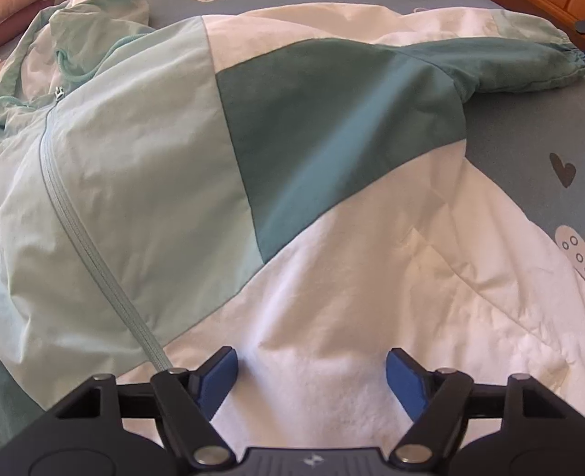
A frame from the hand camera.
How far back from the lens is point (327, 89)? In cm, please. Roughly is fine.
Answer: 19 cm
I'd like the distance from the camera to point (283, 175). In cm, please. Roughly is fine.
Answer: 17 cm
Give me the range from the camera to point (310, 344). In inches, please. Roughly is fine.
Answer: 5 in
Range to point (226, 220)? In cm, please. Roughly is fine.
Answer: 16 cm
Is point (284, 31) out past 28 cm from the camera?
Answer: No
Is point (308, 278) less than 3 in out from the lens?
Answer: No
